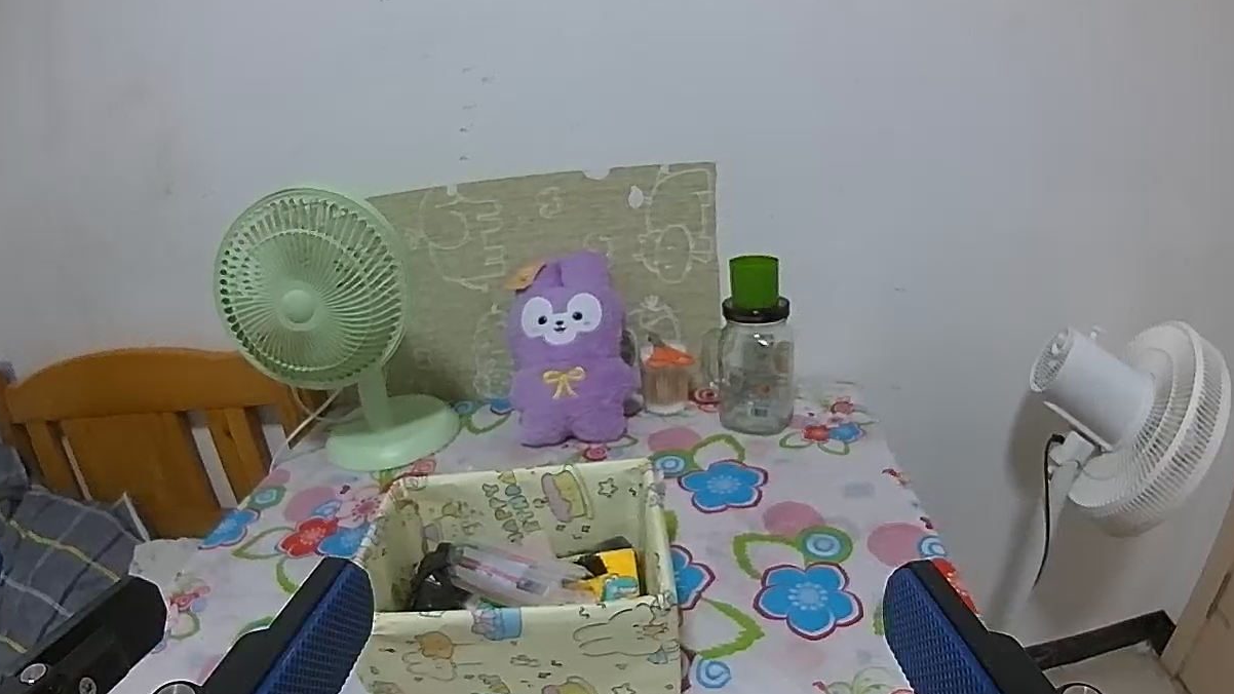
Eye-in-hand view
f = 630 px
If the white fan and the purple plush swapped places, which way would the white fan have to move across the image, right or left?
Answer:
Left
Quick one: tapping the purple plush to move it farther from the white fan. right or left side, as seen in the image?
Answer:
Right
